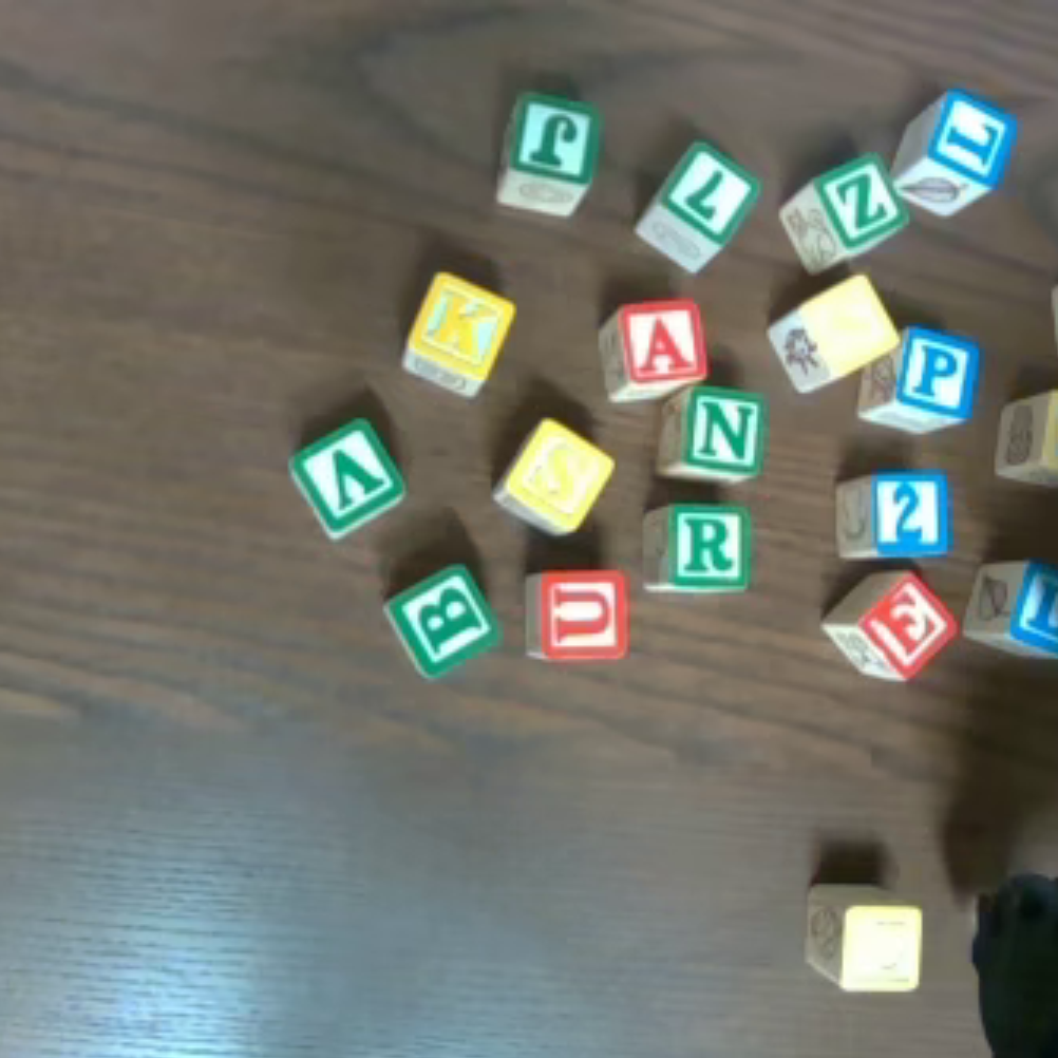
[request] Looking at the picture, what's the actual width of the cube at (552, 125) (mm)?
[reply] 34 mm
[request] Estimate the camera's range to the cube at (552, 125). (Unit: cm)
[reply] 36.7 cm
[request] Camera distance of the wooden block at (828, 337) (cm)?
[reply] 37.8 cm
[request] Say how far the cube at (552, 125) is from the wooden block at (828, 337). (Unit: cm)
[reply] 12.6 cm
